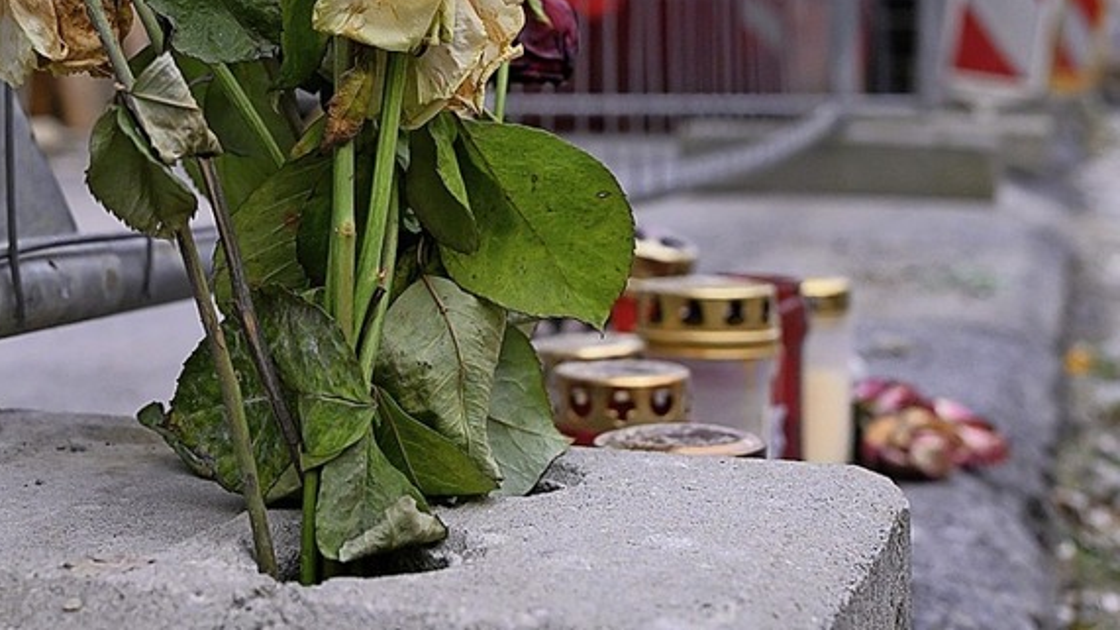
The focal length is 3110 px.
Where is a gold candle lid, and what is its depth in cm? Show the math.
Pixel: (618, 393)
Endpoints: (552, 395), (687, 389)
Span in pixels = √((687 - 552)² + (395 - 389)²) = 135 px
Actual span ≈ 6.7 cm
Distance from the camera = focal length · actual span / span in pixels = 3110 · 6.7 / 135 = 154.3 cm
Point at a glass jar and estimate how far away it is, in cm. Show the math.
Pixel: (828, 371)
Endpoints: (828, 277), (828, 462)
Span in pixels = 462 - 277 = 185 px
Actual span ≈ 11.1 cm
Distance from the camera = focal length · actual span / span in pixels = 3110 · 11.1 / 185 = 186.6 cm
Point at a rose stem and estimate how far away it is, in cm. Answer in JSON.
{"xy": [101, 24], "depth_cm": 124.8}
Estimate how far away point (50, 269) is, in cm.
146.5
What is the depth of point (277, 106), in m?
1.329
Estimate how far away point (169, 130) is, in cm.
123.4
